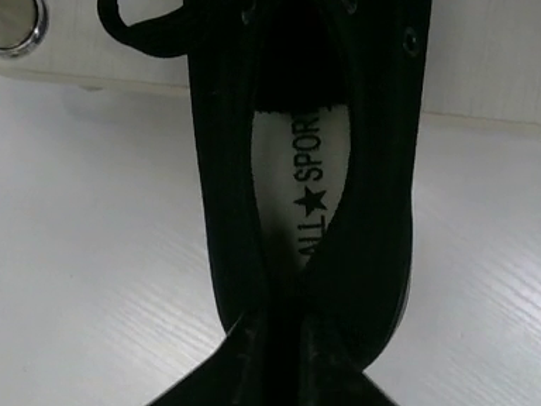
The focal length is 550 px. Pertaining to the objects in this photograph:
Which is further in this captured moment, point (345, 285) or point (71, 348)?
point (71, 348)

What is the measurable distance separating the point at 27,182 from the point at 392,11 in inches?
8.20

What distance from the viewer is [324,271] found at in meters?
0.15

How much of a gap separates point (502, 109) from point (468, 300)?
0.326ft

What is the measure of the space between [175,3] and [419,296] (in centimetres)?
16.4

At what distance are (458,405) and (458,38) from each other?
165 mm

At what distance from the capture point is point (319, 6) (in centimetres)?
16.4

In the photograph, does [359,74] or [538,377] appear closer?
[359,74]

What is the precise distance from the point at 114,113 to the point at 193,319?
10.9 centimetres

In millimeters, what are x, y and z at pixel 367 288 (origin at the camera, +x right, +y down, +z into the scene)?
(27, 24, 154)

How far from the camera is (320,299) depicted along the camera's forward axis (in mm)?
150

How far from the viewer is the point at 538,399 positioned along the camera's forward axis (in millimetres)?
244

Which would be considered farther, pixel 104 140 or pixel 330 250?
pixel 104 140

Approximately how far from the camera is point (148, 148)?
0.28 meters

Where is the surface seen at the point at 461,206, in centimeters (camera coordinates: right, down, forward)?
(9.0, 0.2, 25.5)

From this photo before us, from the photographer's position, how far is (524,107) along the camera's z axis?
192 mm

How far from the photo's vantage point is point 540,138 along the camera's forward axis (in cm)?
25.1

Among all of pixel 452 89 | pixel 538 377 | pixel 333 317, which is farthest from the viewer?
pixel 538 377

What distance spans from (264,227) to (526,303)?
15.0 cm

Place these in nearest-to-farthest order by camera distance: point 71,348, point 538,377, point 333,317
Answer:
point 333,317
point 538,377
point 71,348

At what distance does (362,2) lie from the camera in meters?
0.16

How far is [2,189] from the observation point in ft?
0.96

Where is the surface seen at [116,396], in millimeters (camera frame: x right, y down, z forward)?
(-79, 99, 278)
